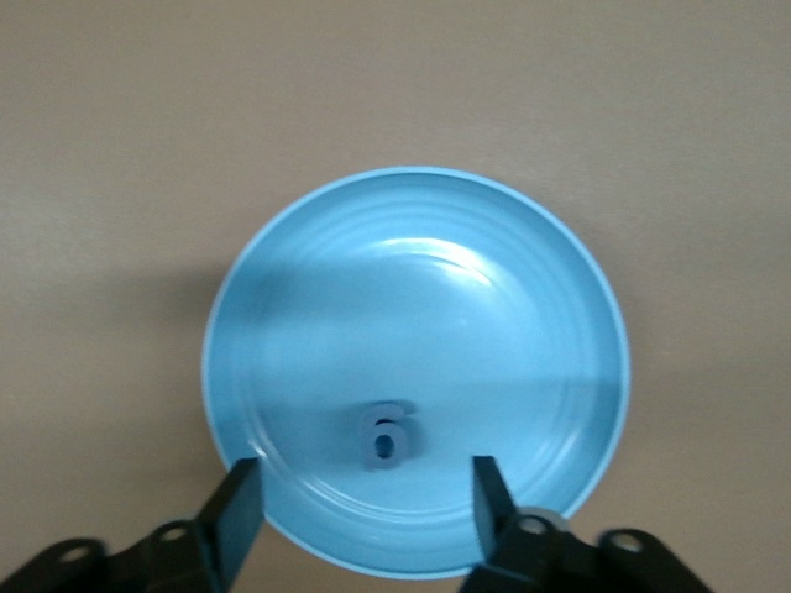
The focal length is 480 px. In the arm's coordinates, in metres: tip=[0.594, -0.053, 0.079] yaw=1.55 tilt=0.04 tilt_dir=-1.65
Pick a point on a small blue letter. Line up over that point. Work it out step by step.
Small blue letter: pixel (386, 437)
Where the gripper would land: (381, 399)
Error right in the picture ≈ 0.002 m
Error up in the picture ≈ -0.021 m
Picture right, in the arm's axes = (cos(yaw), sin(yaw)) = (cos(1.55), sin(1.55)) = (0.021, 1.000)
Picture up, in the arm's axes = (-sin(yaw), cos(yaw)) = (-1.000, 0.021)
Move = error right × picture right + error up × picture up = 0.002 × (0.021, 1.000) + (-0.021) × (-1.000, 0.021) = (0.021, 0.002) m
Goal = tip + move = (0.594, -0.053) + (0.021, 0.002) = (0.615, -0.051) m
Distance to move = √(0.021² + 0.002²) = 0.021 m
Lined up before moving (within 0.02 m)? 0.021 ≥ 0.02, so no
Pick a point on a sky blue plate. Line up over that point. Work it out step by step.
Sky blue plate: pixel (494, 283)
Where the gripper would land: (381, 399)
Error right in the picture ≈ 0.056 m
Error up in the picture ≈ 0.057 m
Picture right, in the arm's axes = (cos(yaw), sin(yaw)) = (cos(1.55), sin(1.55)) = (0.021, 1.000)
Picture up, in the arm's axes = (-sin(yaw), cos(yaw)) = (-1.000, 0.021)
Move = error right × picture right + error up × picture up = 0.056 × (0.021, 1.000) + 0.057 × (-1.000, 0.021) = (-0.056, 0.057) m
Goal = tip + move = (0.594, -0.053) + (-0.056, 0.057) = (0.538, 0.004) m
Distance to move = √((-0.056)² + 0.057²) = 0.080 m
Lined up before moving (within 0.02 m)? 0.080 ≥ 0.02, so no
